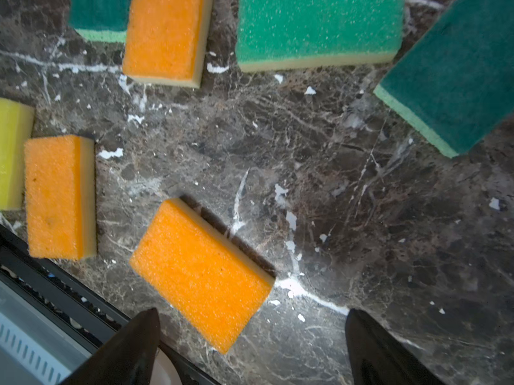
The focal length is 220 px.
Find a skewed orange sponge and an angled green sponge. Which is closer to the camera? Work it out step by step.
Skewed orange sponge: pixel (198, 270), depth: about 18.2 cm
Angled green sponge: pixel (292, 34), depth: about 16.0 cm
Comparison: 16.0 < 18.2
Closer to the camera: angled green sponge
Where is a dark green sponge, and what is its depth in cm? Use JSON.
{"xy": [487, 54], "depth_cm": 13.2}
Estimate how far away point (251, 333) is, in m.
0.194
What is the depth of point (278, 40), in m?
0.163
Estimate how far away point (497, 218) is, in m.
0.149
